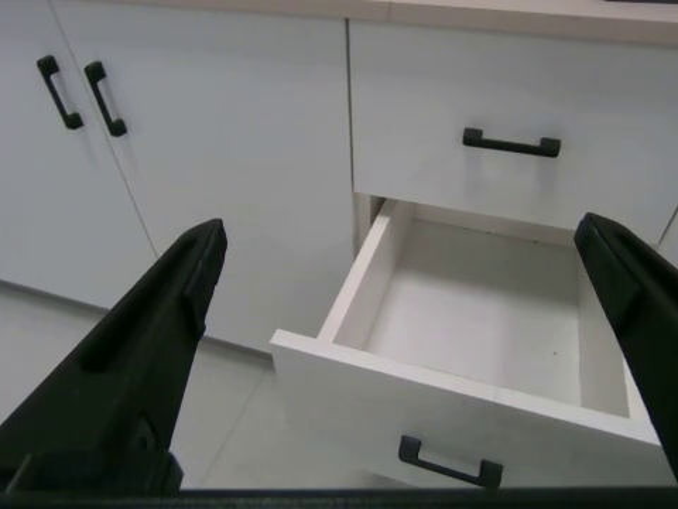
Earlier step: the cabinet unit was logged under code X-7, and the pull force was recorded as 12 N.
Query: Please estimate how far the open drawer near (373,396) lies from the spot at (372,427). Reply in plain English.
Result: It comes to 0.055 m.
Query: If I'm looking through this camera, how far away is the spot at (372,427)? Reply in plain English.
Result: It's 0.463 m away.
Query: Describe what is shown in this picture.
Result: Two dark gripper fingers frame a white cabinet with black handles, where one lower drawer is pulled open and empty.
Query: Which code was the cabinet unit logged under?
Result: X-7
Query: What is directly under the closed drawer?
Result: An open, empty drawer
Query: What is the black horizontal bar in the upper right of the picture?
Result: A handle
